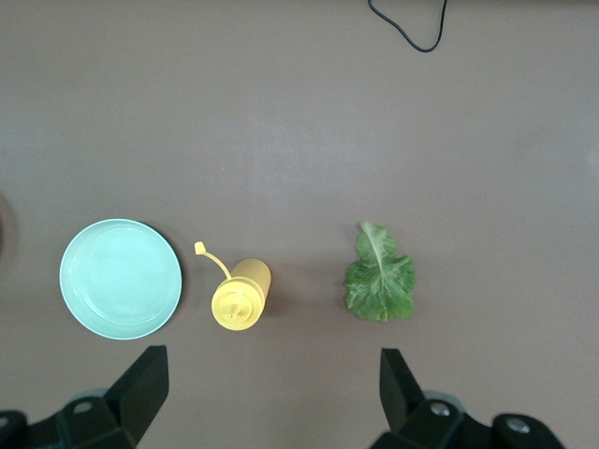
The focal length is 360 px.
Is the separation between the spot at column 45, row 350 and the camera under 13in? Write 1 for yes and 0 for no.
0
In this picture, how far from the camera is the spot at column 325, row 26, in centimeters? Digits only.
56.7
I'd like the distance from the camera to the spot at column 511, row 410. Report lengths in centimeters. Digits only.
61.3
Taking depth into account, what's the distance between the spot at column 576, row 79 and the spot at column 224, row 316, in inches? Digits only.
25.3
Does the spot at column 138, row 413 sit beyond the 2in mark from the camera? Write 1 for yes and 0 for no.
1
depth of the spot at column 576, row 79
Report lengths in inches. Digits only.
22.4
